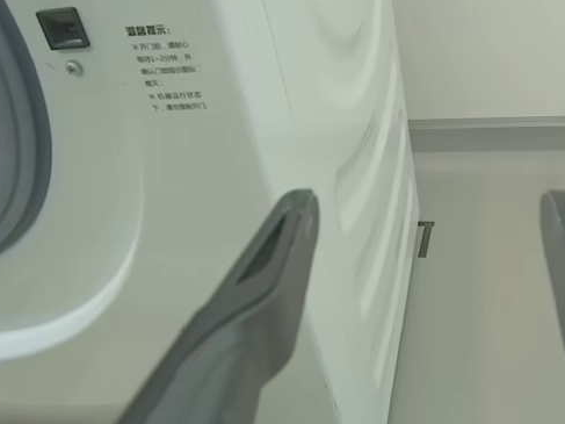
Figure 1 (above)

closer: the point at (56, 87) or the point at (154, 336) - The point at (56, 87)
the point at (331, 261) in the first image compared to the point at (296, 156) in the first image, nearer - The point at (296, 156) in the first image
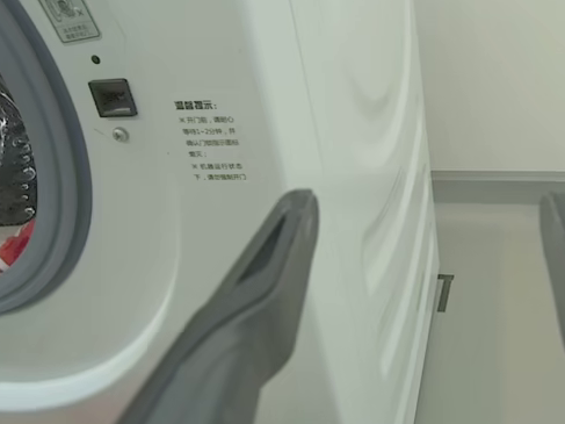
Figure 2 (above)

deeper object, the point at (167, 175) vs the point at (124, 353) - The point at (124, 353)
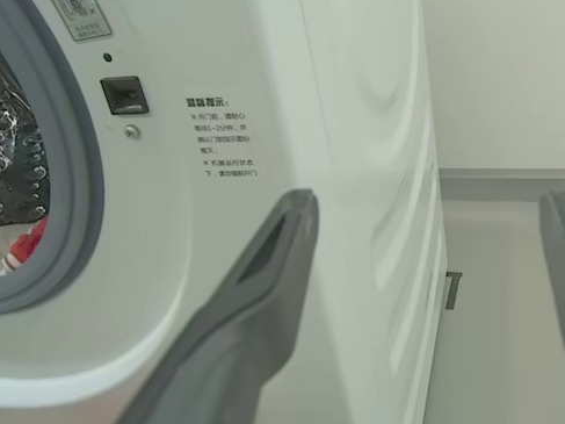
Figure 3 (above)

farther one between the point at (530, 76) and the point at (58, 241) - The point at (530, 76)
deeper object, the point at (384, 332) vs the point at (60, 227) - The point at (384, 332)
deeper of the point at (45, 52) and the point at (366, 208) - The point at (366, 208)
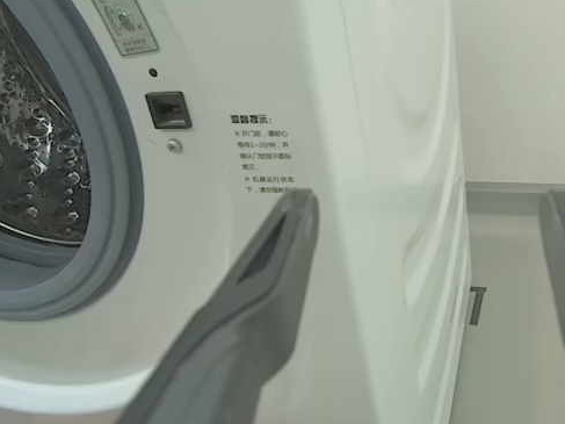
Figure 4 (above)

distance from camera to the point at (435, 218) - 56.8 cm
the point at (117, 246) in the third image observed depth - 40.9 cm
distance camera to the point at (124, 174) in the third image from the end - 36.7 cm
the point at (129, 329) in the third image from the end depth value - 43.9 cm
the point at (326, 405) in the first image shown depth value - 44.7 cm
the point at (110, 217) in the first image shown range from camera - 40.5 cm
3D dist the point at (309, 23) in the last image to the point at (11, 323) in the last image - 36.9 cm
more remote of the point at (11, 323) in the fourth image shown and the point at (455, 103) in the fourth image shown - The point at (455, 103) in the fourth image shown
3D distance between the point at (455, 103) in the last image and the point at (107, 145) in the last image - 47.1 cm
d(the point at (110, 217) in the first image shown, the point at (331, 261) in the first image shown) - 15.2 cm
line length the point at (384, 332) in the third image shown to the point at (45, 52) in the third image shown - 31.9 cm
